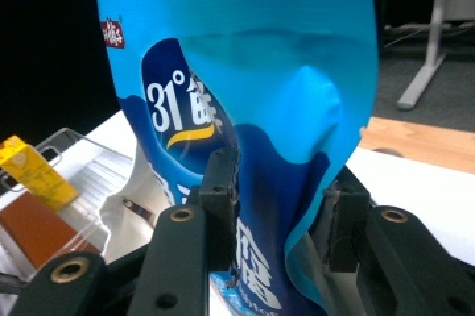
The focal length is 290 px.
the yellow carton depth (from camera)	0.374 meters
the yellow carton measured length	0.118 meters
